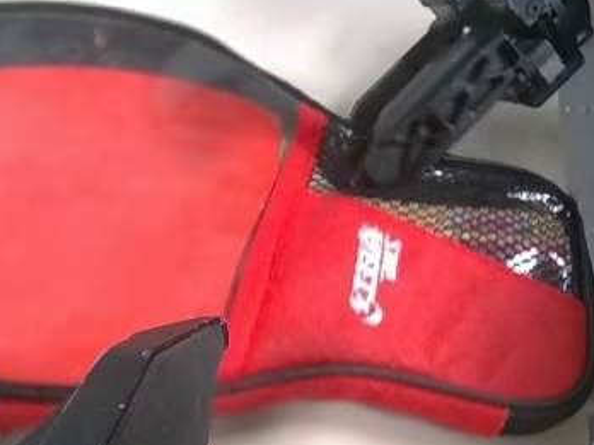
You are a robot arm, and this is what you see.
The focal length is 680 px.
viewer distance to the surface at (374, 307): 22 cm
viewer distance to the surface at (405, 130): 24 cm
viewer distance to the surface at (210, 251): 22 cm
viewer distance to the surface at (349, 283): 23 cm
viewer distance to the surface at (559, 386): 22 cm
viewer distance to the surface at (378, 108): 25 cm
